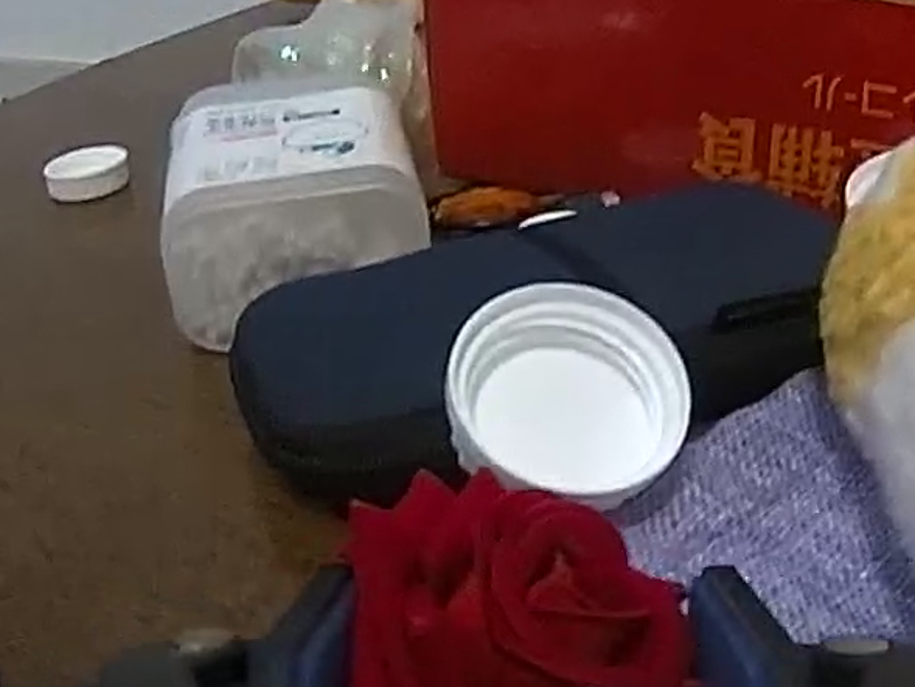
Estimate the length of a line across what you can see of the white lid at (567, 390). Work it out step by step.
Physical span ≈ 4.2 cm
Opposite edges: (449, 361), (690, 421)
Apparent span = √((690 - 449)² + (421 - 361)²) = 248 px
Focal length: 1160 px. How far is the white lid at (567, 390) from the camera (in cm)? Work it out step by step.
Depth = focal length · physical span / apparent span = 1160 · 4.2 / 248 = 19.6 cm
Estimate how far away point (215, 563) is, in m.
0.205
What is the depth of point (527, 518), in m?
0.139
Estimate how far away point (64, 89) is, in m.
0.509
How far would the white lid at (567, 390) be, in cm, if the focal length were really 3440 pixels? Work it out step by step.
Depth = focal length · physical span / apparent span = 3440 · 4.2 / 248 = 58.3 cm
